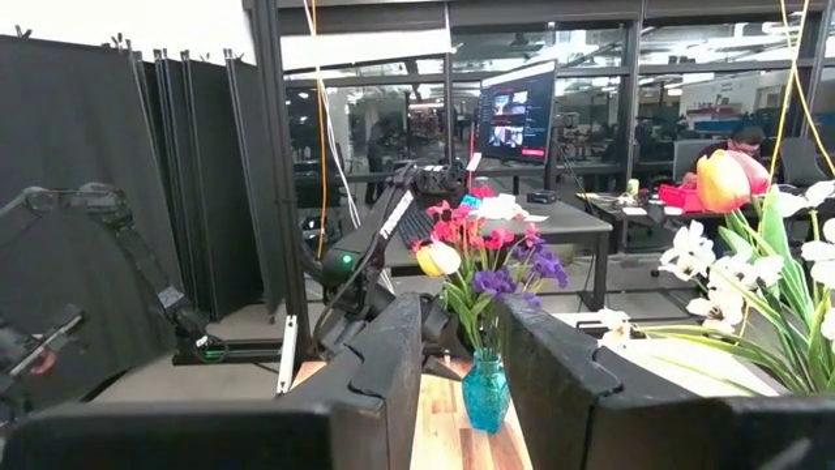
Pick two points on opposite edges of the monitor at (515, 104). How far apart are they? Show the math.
Actual size ≈ 29.1 cm
Edge pixels: (510, 158), (519, 69)
Apparent size = sqrt((519 - 510)^2 + (158 - 69)^2) = 89 px
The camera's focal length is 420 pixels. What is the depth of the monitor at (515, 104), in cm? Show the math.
Depth = focal length * actual size / apparent size = 420 * 29.1 / 89 = 137.3 cm
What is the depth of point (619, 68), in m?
3.384
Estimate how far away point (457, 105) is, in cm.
346.8
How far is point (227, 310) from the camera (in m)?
2.825
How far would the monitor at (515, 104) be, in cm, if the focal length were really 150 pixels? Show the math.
Depth = focal length * actual size / apparent size = 150 * 29.1 / 89 = 49.0 cm
